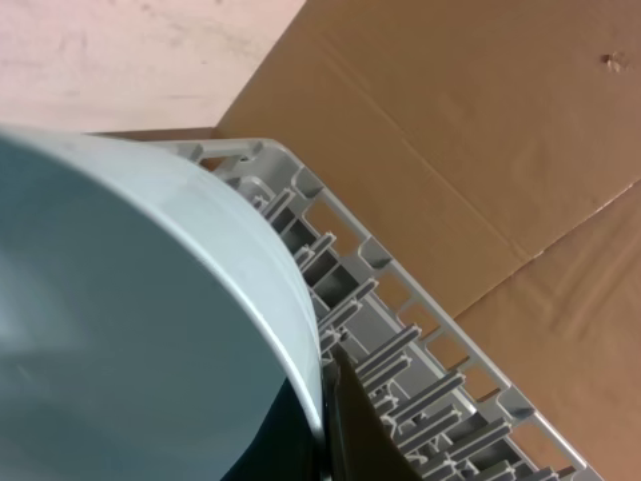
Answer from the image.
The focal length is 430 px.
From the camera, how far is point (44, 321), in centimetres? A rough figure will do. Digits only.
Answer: 13
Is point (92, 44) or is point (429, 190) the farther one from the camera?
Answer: point (429, 190)
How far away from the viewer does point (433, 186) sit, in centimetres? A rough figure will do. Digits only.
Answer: 51
